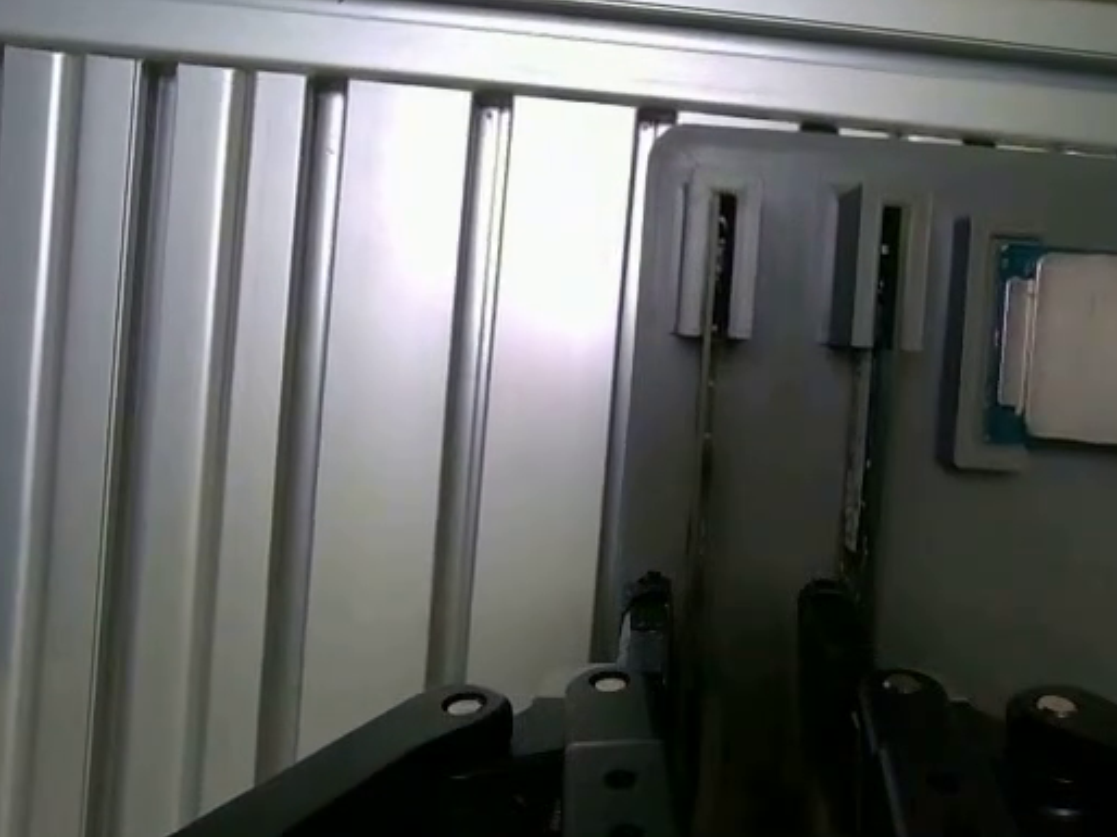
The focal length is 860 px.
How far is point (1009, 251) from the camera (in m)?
0.19
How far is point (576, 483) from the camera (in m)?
0.21
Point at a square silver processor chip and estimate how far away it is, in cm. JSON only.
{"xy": [1107, 340], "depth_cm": 18.8}
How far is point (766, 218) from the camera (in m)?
0.20
